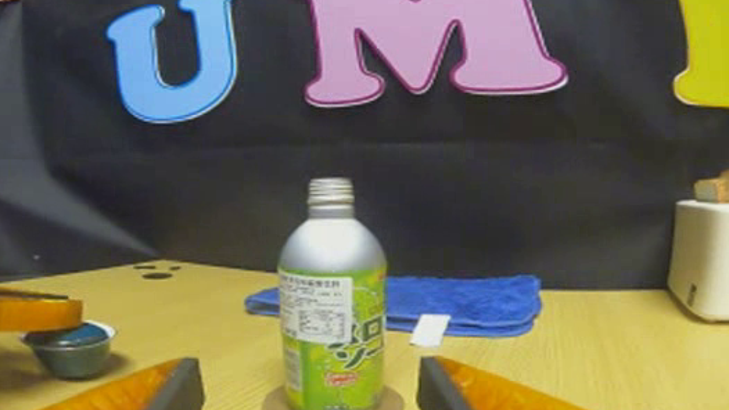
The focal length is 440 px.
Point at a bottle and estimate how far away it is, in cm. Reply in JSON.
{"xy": [331, 256], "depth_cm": 23.8}
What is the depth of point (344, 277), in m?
0.236
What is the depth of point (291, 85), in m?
0.658
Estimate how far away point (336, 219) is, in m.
0.253
